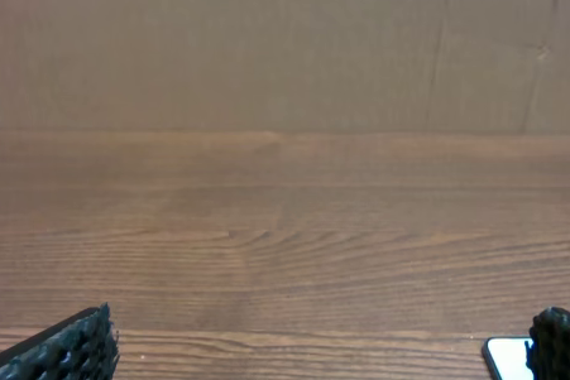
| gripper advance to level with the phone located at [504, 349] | 131 millimetres |
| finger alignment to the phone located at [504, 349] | right: 133 millimetres, down: 150 millimetres |
